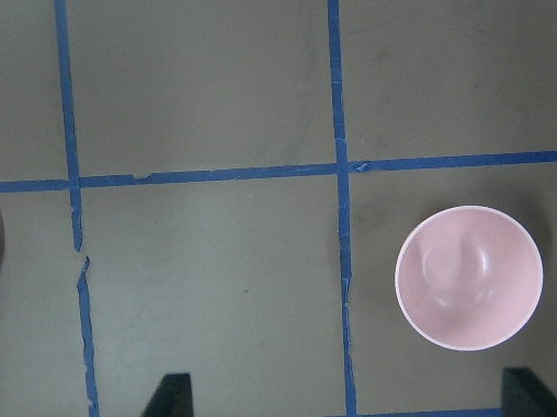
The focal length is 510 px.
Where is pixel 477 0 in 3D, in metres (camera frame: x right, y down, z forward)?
(0.173, -0.181, 0.431)

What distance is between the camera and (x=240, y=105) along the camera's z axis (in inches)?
17.82

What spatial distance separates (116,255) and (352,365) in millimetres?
239

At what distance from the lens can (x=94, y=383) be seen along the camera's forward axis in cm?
48.9

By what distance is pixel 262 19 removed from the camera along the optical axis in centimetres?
44.3

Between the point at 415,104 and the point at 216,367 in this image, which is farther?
the point at 216,367

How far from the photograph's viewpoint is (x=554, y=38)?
430 mm

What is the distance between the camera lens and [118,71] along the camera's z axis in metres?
0.456

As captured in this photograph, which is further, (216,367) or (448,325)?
(216,367)

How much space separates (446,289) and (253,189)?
197 millimetres

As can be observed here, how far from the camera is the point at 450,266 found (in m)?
0.454

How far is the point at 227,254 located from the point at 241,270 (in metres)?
0.020

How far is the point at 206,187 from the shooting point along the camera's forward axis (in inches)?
18.20

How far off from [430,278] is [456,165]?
0.105 m

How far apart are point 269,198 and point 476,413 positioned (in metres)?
0.280

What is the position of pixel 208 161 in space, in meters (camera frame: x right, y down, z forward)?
(-0.062, -0.042, 0.460)

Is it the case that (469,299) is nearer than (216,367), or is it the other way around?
(469,299)

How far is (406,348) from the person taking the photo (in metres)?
0.469

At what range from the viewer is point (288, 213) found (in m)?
0.460

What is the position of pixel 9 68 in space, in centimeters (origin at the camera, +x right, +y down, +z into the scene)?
(-23.9, -12.5, 46.2)

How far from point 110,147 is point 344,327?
0.882 ft
